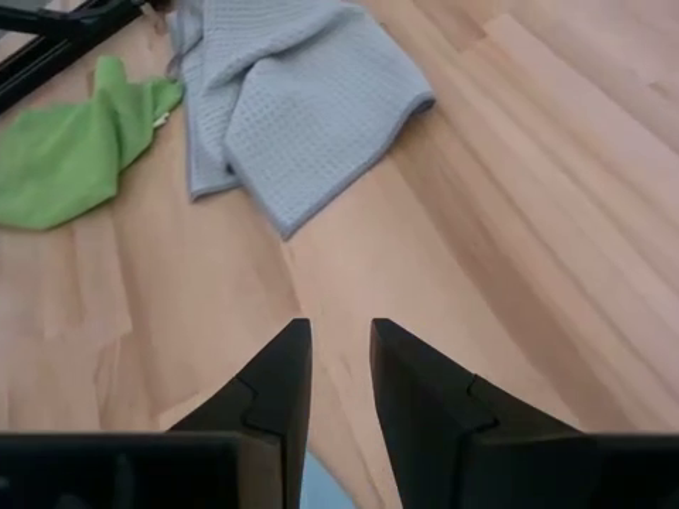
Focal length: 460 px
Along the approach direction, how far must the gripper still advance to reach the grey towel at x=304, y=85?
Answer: 33.1 cm
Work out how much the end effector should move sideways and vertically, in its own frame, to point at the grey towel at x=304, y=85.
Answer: Left by 0.9 cm and up by 5.7 cm
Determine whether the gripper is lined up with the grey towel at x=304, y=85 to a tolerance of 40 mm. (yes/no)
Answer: No
